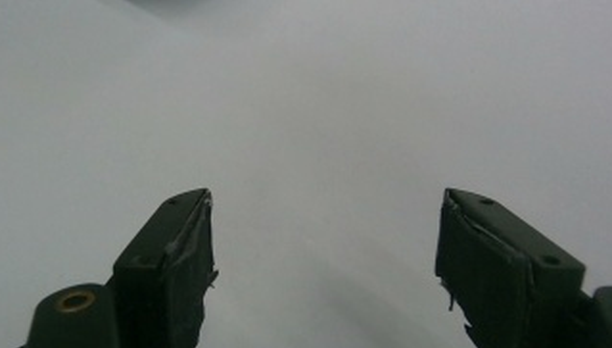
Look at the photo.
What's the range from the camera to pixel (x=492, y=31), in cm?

approx. 21.6 centimeters

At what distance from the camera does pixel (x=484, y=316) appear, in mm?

approx. 80 millimeters

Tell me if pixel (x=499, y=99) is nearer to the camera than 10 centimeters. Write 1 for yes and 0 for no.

0

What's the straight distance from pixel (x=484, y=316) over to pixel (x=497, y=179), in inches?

approx. 4.1 inches

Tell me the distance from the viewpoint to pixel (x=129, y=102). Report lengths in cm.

approx. 19.8 centimeters

